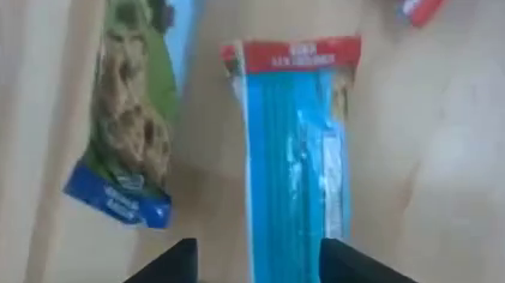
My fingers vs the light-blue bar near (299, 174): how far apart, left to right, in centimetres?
Right 1.3cm.

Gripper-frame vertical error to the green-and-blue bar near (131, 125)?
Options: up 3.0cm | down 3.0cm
up 3.0cm

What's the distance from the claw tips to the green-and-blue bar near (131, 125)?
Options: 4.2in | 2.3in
2.3in

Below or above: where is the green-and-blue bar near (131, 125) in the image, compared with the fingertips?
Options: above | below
above

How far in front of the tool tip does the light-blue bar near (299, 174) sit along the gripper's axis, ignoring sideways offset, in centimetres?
1.5cm.

